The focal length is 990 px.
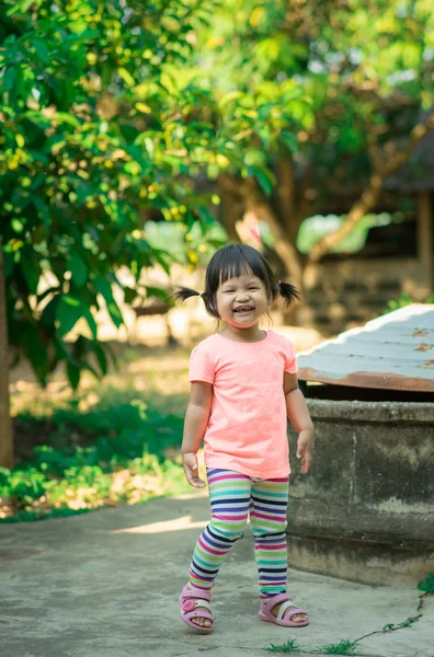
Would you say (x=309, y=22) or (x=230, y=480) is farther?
(x=309, y=22)

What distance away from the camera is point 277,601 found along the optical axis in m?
3.38

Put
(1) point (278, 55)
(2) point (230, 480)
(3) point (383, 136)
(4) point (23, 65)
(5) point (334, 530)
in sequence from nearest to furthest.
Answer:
1. (2) point (230, 480)
2. (5) point (334, 530)
3. (4) point (23, 65)
4. (1) point (278, 55)
5. (3) point (383, 136)

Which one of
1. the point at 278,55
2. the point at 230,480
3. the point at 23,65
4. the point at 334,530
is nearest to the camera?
the point at 230,480

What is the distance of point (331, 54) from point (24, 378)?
214 inches

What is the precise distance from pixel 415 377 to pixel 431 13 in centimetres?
769

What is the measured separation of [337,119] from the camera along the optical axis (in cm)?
1266

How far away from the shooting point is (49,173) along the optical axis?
5895mm

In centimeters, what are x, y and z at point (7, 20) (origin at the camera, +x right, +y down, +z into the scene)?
(-122, -179, 573)

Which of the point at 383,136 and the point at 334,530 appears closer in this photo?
the point at 334,530

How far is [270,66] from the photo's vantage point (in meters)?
11.1

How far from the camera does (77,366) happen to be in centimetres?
686

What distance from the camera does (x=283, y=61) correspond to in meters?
10.8

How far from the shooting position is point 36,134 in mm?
5812

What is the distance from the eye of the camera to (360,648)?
3094 mm

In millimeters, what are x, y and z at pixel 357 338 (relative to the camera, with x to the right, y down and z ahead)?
(614, 45, 4312)

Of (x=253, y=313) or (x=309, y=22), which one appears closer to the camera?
(x=253, y=313)

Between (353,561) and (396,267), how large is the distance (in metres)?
13.6

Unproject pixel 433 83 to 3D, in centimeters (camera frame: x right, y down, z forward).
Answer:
(254, -287, 1160)

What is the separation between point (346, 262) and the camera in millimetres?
17375

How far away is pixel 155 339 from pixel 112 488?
1172cm

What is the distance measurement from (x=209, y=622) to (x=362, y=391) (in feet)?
5.85

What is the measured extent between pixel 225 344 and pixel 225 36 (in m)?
8.57
